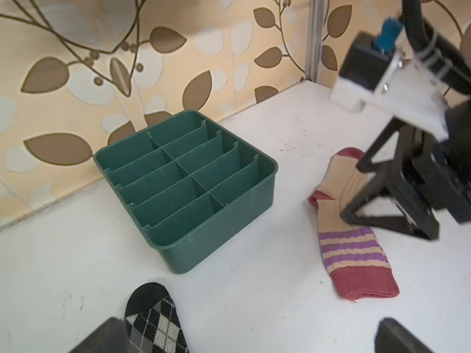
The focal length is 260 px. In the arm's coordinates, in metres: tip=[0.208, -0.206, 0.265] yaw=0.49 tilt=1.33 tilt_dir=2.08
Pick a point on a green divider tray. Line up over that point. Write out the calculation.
Green divider tray: at (223, 236)
Where the gripper would land: below the picture
Gap right in the picture ~ -0.059 m
Gap up in the picture ~ 0.232 m
Picture right, in the arm's axes = (cos(yaw), sin(yaw)) = (cos(0.49), sin(0.49)) = (0.882, 0.471)
Picture up, in the arm's axes = (-sin(yaw), cos(yaw)) = (-0.471, 0.882)
Move = gap right * picture right + gap up * picture up = -0.059 * (0.882, 0.471) + 0.232 * (-0.471, 0.882) = (-0.161, 0.177) m
New position = tip + move = (0.208, -0.206) + (-0.161, 0.177) = (0.047, -0.029) m
Length of the move = sqrt((-0.161)**2 + 0.177**2) = 0.239 m
Lined up already (within 0.02 m)? 0.239 >= 0.02, so no
